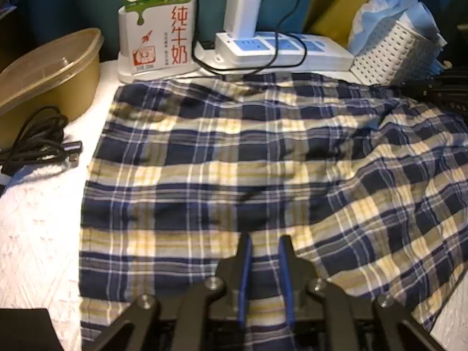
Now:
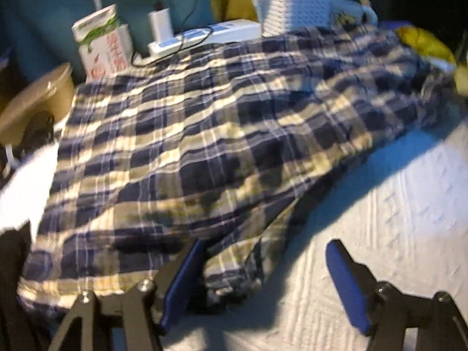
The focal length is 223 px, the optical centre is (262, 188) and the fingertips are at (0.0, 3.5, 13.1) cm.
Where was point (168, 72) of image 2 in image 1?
[269, 103]
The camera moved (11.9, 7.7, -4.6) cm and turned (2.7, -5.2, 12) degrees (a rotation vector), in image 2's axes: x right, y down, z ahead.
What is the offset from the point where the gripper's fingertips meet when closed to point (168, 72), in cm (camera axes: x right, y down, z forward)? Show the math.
In image 1: (269, 103)
Lens distortion: too large to triangulate
Depth: about 21.7 cm
Right of the camera: about -10.9 cm
Down from the camera: about -13.5 cm
From the fingertips = (right, down, depth) - fingertips = (-10.9, -13.5, 21.7) - (0.0, 3.5, 13.1) = (-10.9, -17.0, 8.6) cm
Between the fingers? no
